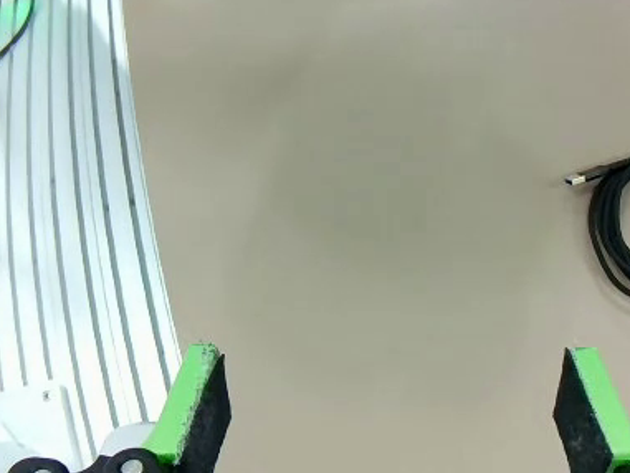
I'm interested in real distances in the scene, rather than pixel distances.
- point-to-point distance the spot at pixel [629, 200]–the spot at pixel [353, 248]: 227 millimeters.
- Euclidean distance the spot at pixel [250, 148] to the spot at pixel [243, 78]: 71 millimeters.
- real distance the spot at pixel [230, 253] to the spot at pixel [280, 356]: 84 millimeters.
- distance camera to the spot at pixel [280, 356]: 401 millimeters.
